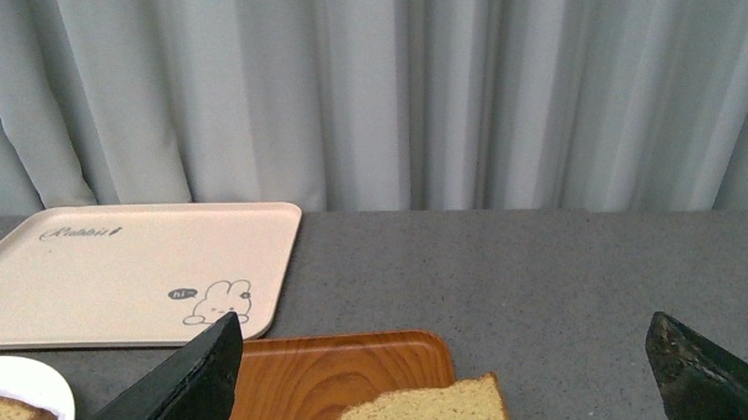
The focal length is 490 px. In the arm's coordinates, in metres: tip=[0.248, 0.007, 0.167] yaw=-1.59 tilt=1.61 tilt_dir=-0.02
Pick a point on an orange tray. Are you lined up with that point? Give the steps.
Orange tray: pixel (297, 386)
Going straight down, the gripper lands: below the picture
Error right in the picture ≈ -0.104 m
Error up in the picture ≈ 0.235 m
Picture right, in the arm's axes = (cos(yaw), sin(yaw)) = (cos(-1.59), sin(-1.59)) = (-0.019, -1.000)
Picture up, in the arm's axes = (-sin(yaw), cos(yaw)) = (1.000, -0.019)
Move = error right · picture right + error up · picture up = -0.104 · (-0.019, -1.000) + 0.235 · (1.000, -0.019) = (0.237, 0.100) m
Target = tip + move = (0.248, 0.007) + (0.237, 0.100) = (0.485, 0.107) m
Distance to move = √(0.237² + 0.100²) = 0.257 m
Lined up (within 0.02 m)? 0.257 ≥ 0.02, so no
